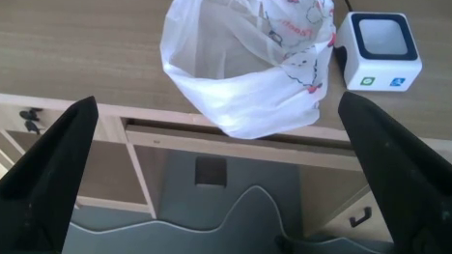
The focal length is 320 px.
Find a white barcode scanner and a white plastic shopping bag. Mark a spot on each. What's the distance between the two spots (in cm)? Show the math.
White barcode scanner: at (381, 49), depth ≈ 46.7 cm
White plastic shopping bag: at (250, 45), depth ≈ 53.8 cm
Difference in the image plane ≈ 18.1 cm
Depth difference = 53.8 − 46.7 = 7.1 cm
Total distance = √(difference in the image plane² + depth difference²) = √(18.1² + 7.1²) = 19.4 cm
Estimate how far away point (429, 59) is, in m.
0.54
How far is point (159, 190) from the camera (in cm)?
105.0
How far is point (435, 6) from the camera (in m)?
0.61
